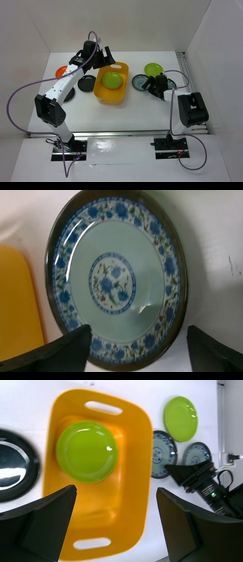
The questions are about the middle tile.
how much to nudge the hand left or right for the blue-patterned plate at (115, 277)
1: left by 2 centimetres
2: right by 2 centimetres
1
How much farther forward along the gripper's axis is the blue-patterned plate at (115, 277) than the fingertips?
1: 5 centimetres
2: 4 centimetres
1
